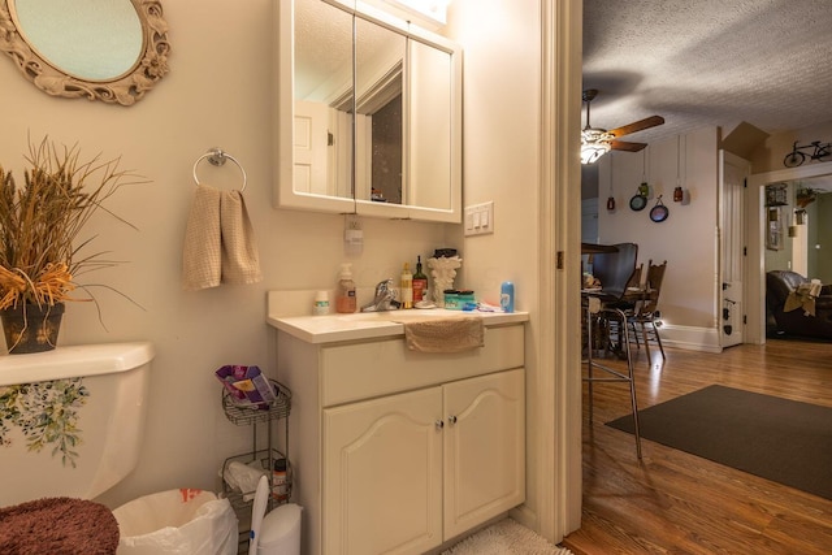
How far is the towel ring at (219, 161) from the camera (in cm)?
134.7
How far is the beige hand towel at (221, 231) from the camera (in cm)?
124.8
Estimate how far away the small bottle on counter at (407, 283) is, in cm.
166.3
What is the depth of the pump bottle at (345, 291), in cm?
153.9
